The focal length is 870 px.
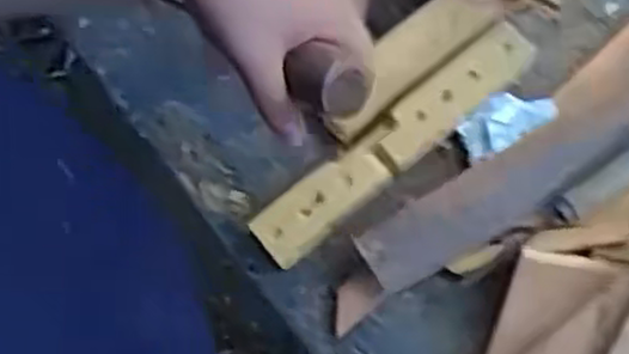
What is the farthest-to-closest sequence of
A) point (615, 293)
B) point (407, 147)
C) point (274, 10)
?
point (407, 147), point (615, 293), point (274, 10)

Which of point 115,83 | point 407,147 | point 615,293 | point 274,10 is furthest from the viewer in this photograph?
point 115,83

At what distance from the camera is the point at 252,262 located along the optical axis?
747mm

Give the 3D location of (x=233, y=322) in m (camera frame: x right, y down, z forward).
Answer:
(-0.121, 0.220, 1.351)

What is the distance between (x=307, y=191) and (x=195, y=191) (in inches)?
4.26

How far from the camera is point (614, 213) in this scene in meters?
0.71

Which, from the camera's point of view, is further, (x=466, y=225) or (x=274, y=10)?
(x=466, y=225)

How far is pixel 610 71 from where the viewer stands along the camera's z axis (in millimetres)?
748

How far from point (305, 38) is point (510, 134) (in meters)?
0.34

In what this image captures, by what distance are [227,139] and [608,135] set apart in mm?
327

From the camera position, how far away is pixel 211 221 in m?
0.76

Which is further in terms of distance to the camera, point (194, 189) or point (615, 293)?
point (194, 189)

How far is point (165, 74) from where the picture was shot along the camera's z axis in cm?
80.5

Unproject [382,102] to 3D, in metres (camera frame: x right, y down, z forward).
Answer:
(0.059, -0.065, 0.752)

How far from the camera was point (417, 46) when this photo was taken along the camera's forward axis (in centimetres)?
75.4

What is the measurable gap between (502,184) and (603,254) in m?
0.10

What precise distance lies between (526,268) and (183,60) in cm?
35.7

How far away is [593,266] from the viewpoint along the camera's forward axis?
68.9cm

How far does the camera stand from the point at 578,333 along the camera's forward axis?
2.156 ft

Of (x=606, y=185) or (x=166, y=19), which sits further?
(x=166, y=19)

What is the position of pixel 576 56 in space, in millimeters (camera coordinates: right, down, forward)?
(236, -108, 765)

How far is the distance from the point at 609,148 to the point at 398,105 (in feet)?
0.59

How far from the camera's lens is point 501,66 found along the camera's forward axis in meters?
0.75
